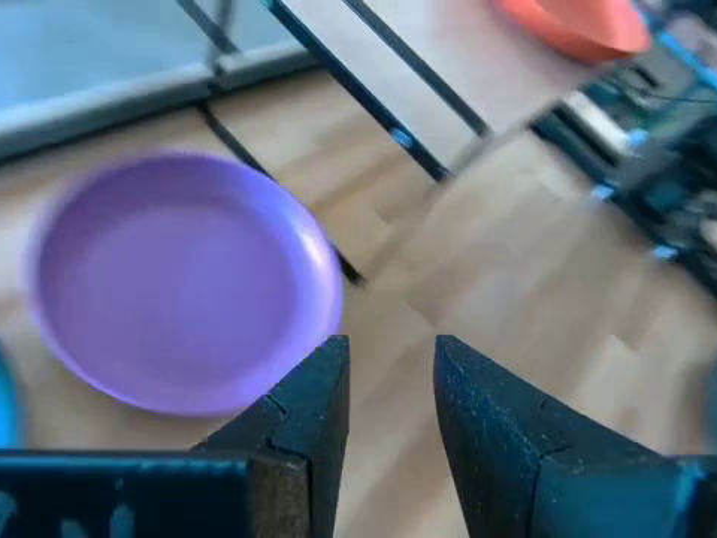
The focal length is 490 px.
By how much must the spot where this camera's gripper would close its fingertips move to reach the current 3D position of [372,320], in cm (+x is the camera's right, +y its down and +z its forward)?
(0.2, 2.1, 27.6)

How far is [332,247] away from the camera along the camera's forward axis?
40.6 cm

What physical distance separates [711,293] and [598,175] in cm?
20.9

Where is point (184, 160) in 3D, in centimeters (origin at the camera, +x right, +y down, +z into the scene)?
(-12.9, -8.0, 35.8)

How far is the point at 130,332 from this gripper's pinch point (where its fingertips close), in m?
0.247

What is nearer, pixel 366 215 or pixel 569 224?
pixel 366 215

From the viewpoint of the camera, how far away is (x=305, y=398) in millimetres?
73

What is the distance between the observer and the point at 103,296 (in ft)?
1.009

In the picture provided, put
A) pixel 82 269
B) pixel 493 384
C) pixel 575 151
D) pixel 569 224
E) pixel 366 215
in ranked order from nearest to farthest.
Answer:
pixel 493 384 < pixel 82 269 < pixel 366 215 < pixel 569 224 < pixel 575 151

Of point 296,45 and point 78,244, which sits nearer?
point 78,244

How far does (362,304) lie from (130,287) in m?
0.171

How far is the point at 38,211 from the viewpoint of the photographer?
1.053ft

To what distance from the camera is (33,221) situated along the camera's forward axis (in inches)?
12.45

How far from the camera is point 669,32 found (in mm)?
1412

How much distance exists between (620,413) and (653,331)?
136 millimetres

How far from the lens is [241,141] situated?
428 millimetres

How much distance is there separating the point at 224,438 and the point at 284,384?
1.8 centimetres

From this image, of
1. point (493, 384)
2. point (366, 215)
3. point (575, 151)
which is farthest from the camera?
point (575, 151)

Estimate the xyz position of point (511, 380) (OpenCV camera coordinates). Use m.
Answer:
(0.026, 0.019, 0.081)

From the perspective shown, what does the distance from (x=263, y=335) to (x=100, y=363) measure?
102 millimetres

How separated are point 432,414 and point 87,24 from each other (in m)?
1.844

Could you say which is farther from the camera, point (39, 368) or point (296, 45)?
point (296, 45)

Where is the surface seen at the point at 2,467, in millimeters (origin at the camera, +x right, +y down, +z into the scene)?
(-26, 14, 34)

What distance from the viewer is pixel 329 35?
30.2 cm

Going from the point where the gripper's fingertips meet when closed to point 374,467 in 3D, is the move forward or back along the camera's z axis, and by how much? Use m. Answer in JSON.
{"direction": "forward", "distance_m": 0.214}

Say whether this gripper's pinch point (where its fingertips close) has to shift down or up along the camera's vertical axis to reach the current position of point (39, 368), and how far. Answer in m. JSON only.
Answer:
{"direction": "down", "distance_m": 0.037}

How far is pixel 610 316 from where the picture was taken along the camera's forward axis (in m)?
0.513
